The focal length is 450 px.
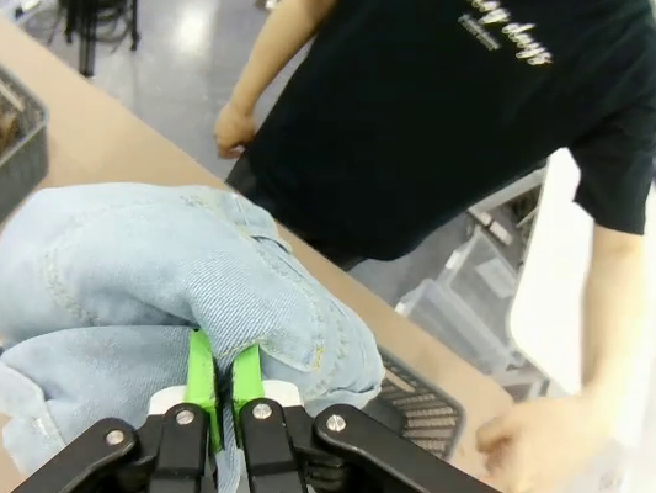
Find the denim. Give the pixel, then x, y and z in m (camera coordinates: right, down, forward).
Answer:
(134,277), at (-0.059, 0.010, 0.129)

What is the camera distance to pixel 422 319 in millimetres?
1654

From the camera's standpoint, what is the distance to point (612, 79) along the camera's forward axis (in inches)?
14.34

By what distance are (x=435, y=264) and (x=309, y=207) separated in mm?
1302

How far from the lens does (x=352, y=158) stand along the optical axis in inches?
23.18

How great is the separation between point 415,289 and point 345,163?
121.6cm

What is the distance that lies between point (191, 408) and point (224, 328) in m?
0.031

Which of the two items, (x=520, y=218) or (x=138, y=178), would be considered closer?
(x=138, y=178)

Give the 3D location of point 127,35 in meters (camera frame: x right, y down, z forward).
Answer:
(-0.848, -0.900, 1.622)

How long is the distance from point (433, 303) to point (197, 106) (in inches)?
47.55

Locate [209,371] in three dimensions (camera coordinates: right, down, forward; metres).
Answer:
(-0.033, 0.035, 0.118)

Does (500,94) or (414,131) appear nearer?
(500,94)

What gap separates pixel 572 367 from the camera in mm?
847

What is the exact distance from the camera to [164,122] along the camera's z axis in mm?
1560

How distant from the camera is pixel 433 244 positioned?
1.949 metres

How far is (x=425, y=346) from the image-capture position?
0.688 m

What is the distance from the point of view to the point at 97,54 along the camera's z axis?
1.537m

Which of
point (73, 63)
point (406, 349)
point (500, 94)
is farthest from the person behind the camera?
point (73, 63)
